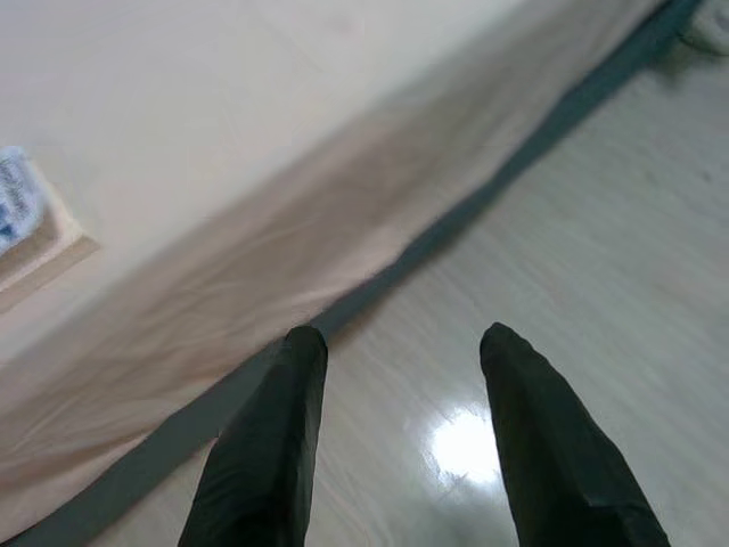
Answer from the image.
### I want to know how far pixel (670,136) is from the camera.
Estimated at 93.4 centimeters.

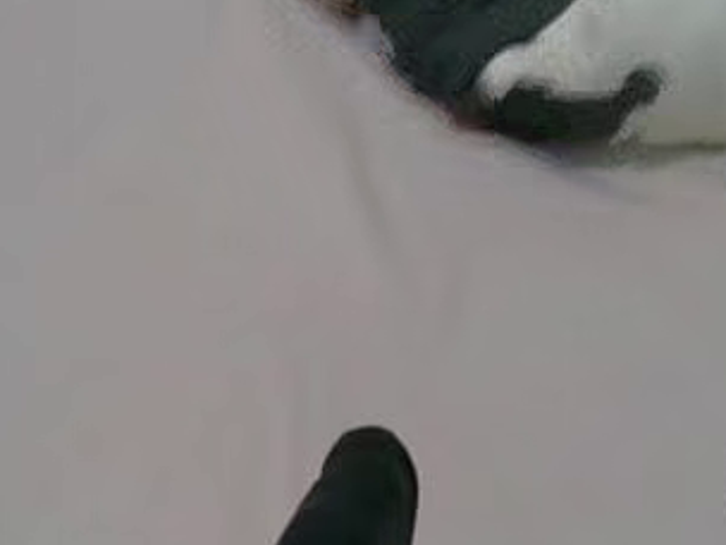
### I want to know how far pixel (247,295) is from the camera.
Estimated at 43.3 centimeters.

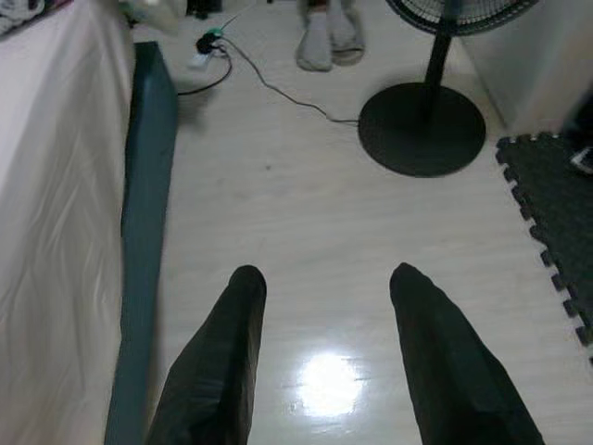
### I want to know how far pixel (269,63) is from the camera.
Estimated at 119.9 centimeters.

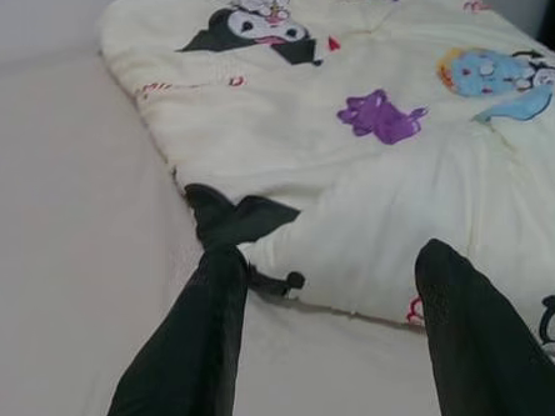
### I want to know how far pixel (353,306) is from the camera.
Estimated at 44.8 centimeters.

